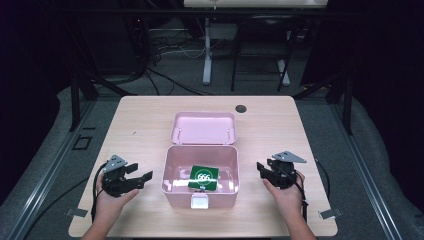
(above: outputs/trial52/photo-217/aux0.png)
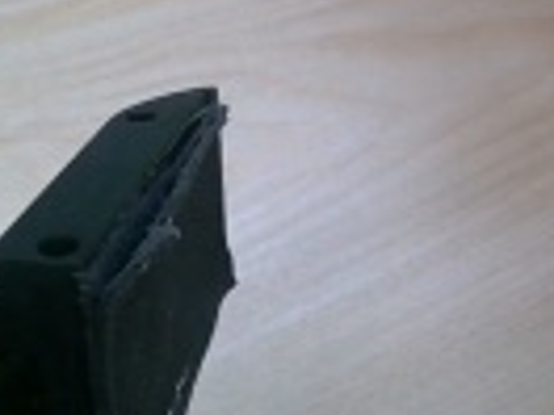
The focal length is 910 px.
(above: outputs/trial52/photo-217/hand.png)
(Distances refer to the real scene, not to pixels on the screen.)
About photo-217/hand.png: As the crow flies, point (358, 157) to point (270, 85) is 26 mm.
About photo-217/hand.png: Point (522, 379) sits 165 mm from the camera.
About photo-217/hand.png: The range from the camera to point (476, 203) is 184 mm.
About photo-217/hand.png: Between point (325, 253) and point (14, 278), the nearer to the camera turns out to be point (14, 278).
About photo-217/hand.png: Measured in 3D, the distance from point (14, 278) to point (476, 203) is 127 mm.
